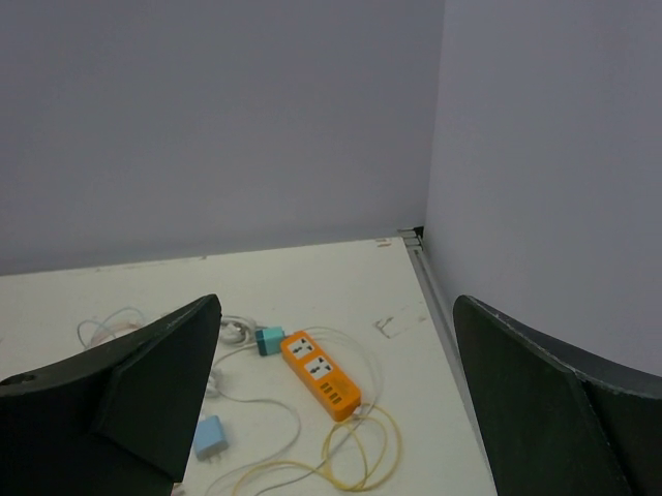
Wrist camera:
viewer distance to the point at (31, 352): 70.8 cm
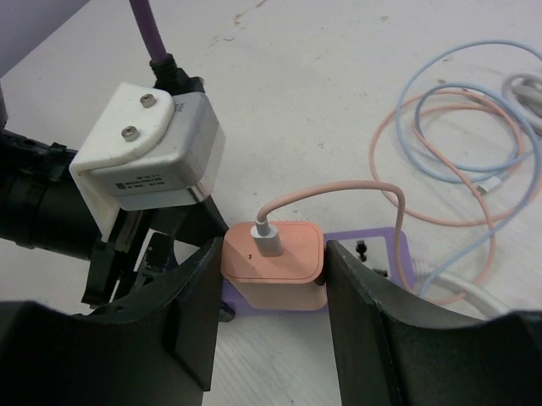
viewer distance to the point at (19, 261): 35.4 cm
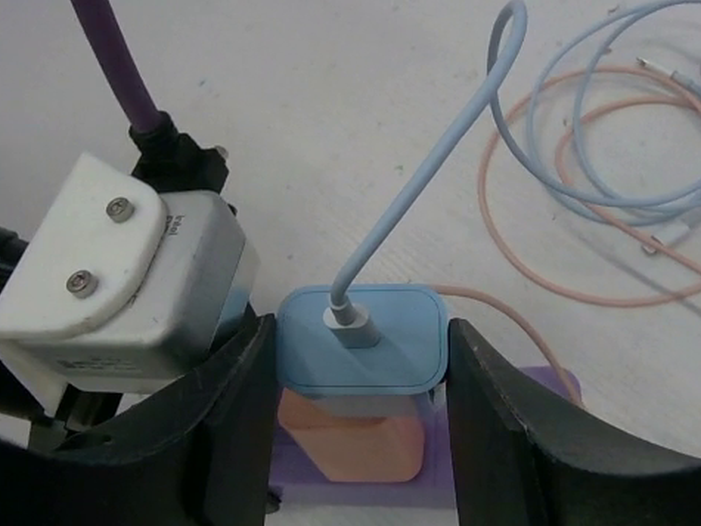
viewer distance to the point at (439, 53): 33.5 cm
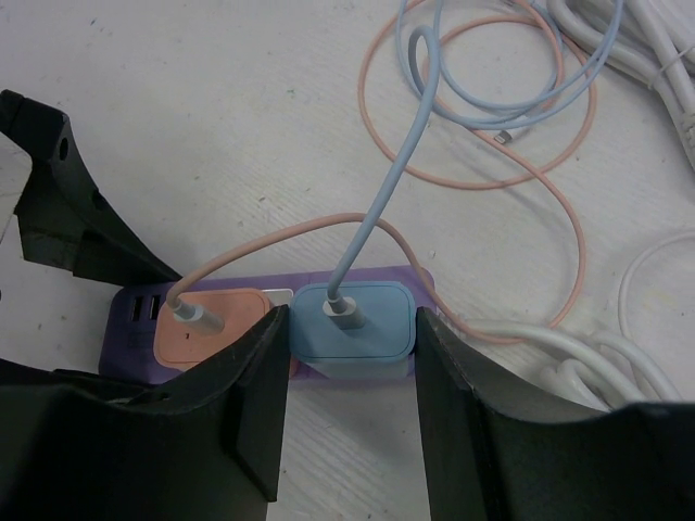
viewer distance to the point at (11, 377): 12.5 cm
